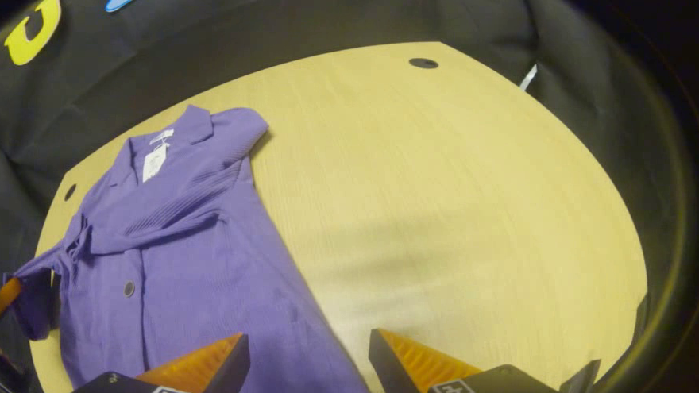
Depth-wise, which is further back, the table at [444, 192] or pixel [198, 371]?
the table at [444, 192]
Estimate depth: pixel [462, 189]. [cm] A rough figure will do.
about 25 cm
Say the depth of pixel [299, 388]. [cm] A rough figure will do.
about 14 cm
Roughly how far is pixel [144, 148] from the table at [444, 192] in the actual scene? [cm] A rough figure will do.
about 51 cm
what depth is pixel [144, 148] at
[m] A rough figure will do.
about 0.37 m
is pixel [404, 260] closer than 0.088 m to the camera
nope
